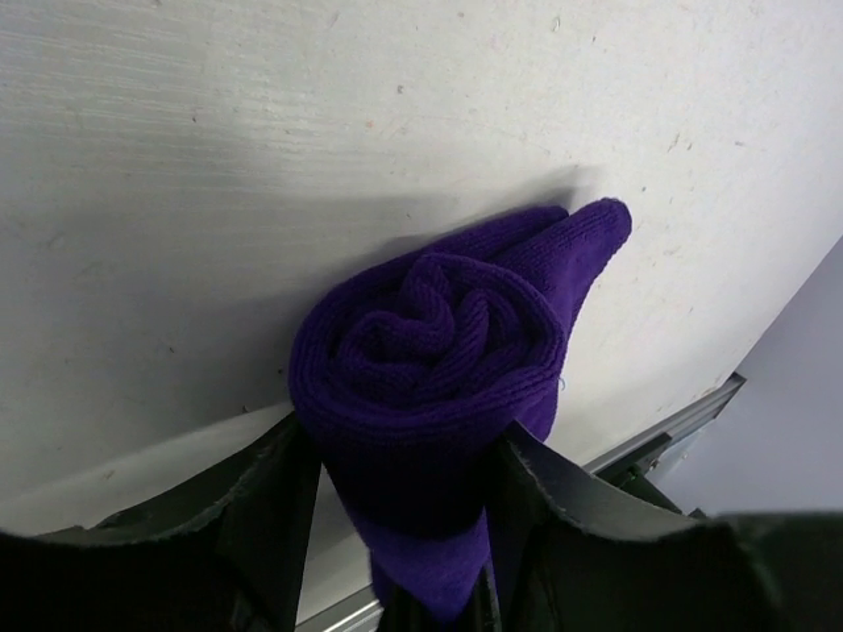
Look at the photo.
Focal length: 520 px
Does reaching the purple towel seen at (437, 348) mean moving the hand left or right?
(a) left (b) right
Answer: b
